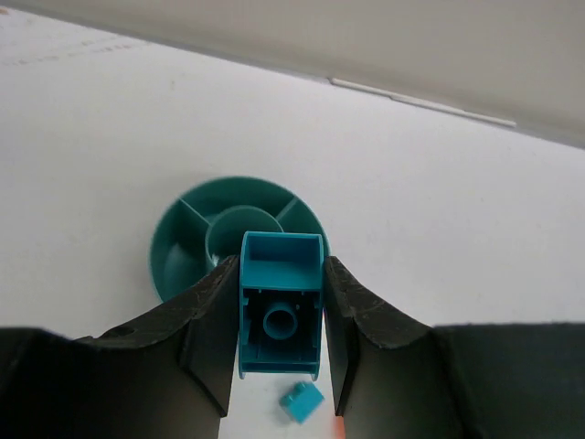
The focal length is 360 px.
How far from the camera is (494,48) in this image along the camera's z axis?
496mm

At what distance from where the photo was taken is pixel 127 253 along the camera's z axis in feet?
1.199

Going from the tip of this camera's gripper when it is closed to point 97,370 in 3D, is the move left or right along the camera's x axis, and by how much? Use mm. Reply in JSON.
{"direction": "left", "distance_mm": 21}

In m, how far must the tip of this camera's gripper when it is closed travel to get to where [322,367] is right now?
0.251

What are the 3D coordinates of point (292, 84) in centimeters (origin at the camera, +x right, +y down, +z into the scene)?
(-0.4, -20.2, 51.4)

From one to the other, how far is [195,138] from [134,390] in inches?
16.45

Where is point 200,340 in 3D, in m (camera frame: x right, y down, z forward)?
(-0.023, 0.028, 0.085)

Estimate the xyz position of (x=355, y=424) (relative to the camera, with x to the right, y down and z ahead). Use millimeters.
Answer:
(13, 45, 80)

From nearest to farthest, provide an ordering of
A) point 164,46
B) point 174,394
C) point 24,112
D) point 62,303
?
point 174,394, point 62,303, point 24,112, point 164,46

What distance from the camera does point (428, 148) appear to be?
0.523 m

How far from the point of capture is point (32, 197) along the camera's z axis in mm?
367

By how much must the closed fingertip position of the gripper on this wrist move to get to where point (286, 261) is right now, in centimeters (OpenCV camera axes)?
(0.2, -0.1, 0.3)

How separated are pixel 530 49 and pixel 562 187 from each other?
215mm

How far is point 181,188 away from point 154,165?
0.139 ft

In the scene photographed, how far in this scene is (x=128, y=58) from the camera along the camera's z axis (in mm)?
468

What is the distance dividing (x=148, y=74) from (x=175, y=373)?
0.486 metres

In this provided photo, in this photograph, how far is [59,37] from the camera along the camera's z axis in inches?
18.02

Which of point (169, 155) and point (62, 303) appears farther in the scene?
point (169, 155)

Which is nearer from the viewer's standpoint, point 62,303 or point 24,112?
point 62,303

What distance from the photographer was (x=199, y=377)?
3.31 inches

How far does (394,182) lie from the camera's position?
482 mm

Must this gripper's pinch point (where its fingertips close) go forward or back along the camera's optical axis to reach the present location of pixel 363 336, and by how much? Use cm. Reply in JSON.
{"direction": "back", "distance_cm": 8.2}

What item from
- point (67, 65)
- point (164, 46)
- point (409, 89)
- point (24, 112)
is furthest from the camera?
point (409, 89)

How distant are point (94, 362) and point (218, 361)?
6.4cm

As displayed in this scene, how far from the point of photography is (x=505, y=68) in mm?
523

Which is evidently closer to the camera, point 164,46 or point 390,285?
point 390,285

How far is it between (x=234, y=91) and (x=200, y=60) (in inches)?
2.70
